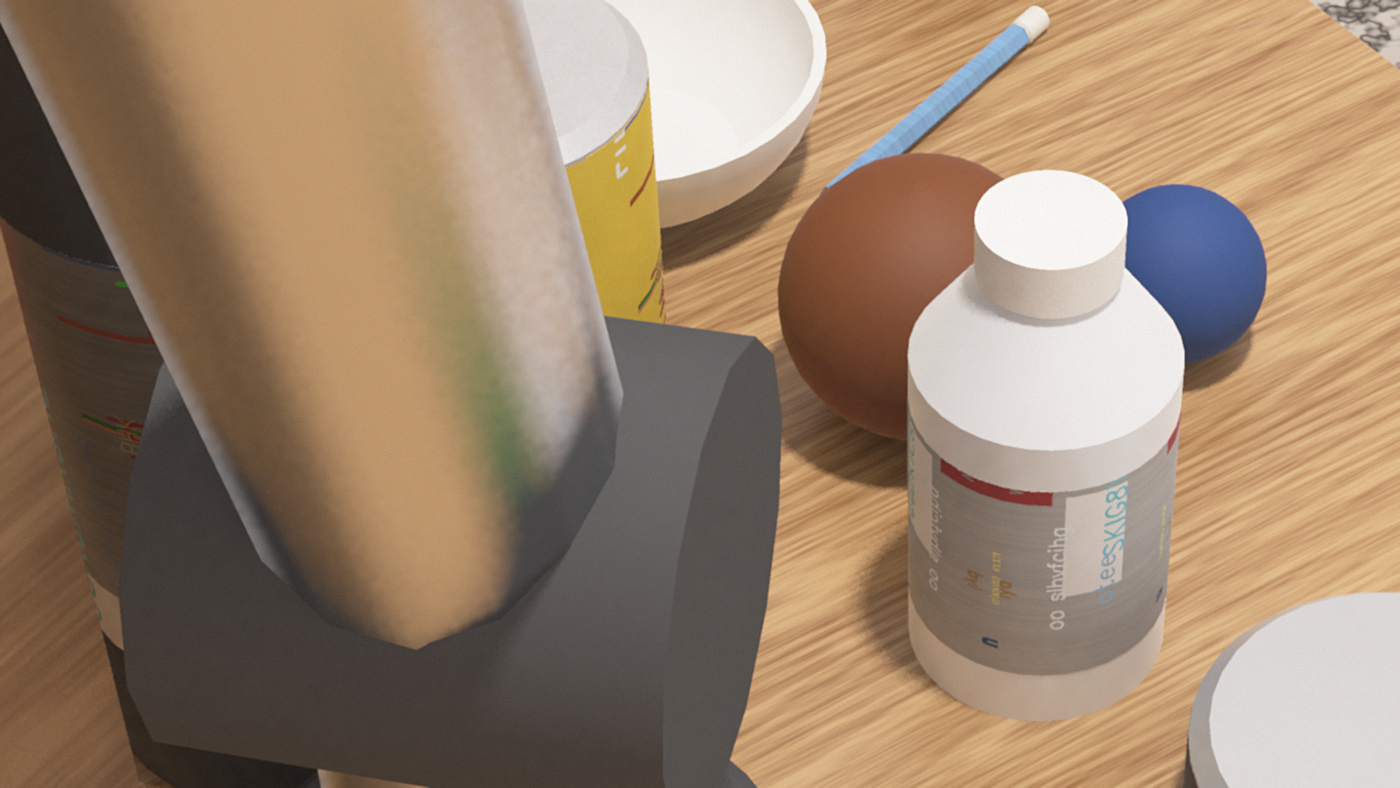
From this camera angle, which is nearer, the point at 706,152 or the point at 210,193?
the point at 210,193

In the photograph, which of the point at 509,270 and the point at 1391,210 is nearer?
the point at 509,270

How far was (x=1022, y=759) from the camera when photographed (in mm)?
713

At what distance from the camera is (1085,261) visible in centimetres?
64.9

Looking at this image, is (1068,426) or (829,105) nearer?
(1068,426)

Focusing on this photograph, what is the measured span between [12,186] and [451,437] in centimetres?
15.5

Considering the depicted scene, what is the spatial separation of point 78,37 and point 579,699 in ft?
0.565

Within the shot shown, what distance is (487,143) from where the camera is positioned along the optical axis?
1.462ft

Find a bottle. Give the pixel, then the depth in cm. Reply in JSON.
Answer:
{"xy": [1042, 459], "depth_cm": 66.6}

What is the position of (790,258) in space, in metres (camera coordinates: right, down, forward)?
(0.021, -0.031, 0.762)

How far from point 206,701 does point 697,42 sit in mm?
362

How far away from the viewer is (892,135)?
85.6 cm

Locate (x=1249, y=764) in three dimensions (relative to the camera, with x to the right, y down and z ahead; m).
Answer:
(0.110, 0.074, 0.665)

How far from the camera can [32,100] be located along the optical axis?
584 millimetres

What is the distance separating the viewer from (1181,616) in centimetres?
74.1

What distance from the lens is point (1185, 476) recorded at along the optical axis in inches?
30.41

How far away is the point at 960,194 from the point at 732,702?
193mm

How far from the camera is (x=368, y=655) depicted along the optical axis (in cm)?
54.2
